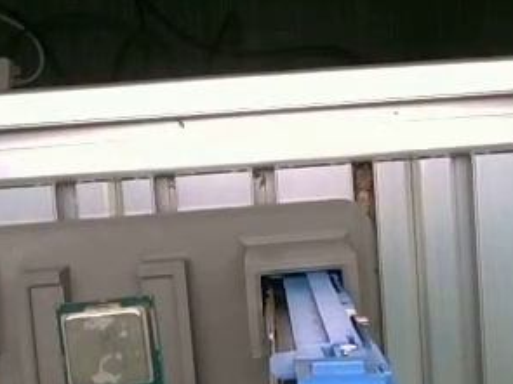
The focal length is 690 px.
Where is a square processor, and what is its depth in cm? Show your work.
Location: (108, 348)
Endpoints: (63, 352), (153, 342)
Span in pixels = √((153 − 63)² + (352 − 342)²) = 91 px
Actual span ≈ 3.4 cm
Distance = focal length × actual span / span in pixels = 690 × 3.4 / 91 = 25.8 cm
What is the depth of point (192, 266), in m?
0.27
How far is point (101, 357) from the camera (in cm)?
25.9
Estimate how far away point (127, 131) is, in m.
0.28
